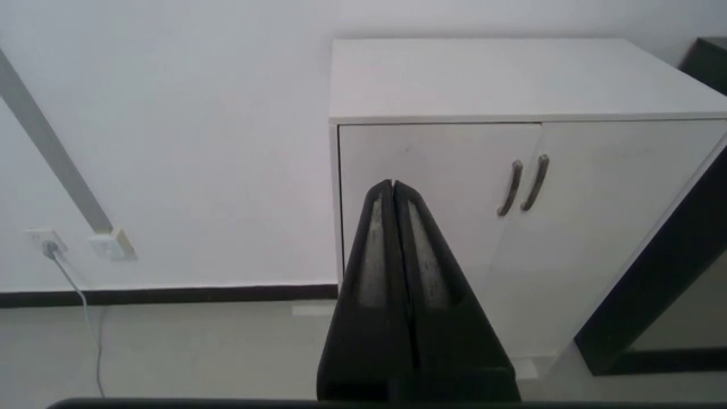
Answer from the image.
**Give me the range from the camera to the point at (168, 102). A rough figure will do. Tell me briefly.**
That's 64cm.

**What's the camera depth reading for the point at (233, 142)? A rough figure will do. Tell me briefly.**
Looks like 70cm.

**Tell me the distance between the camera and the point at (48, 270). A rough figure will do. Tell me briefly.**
Depth: 93cm.

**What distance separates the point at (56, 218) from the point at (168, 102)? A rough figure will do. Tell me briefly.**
About 43cm.

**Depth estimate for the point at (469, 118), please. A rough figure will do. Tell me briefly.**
40cm or so.

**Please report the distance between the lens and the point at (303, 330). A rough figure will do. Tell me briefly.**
About 98cm from the camera.

